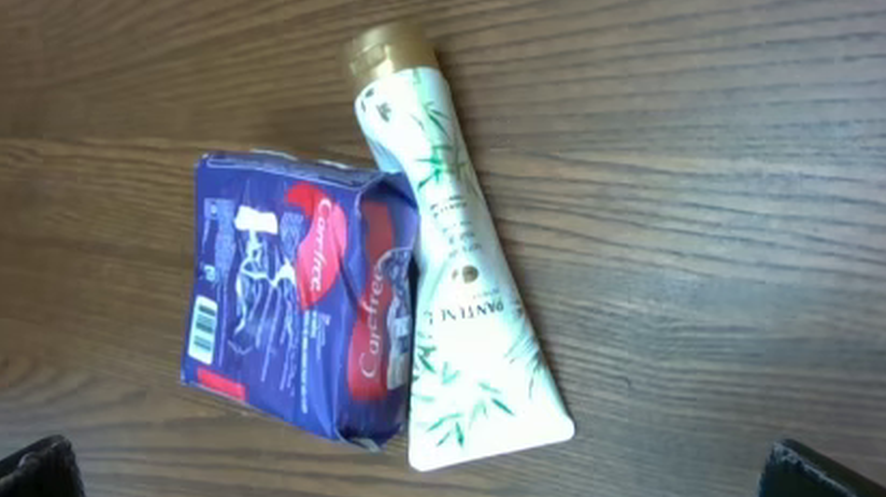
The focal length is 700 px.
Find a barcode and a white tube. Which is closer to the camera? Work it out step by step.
Barcode: pixel (203, 308), depth ≈ 36.0 cm
White tube: pixel (487, 414), depth ≈ 31.7 cm
Comparison: 31.7 < 36.0
Closer: white tube
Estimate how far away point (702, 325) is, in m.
0.31
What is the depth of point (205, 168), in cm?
36.8
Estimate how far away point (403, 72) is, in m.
0.34
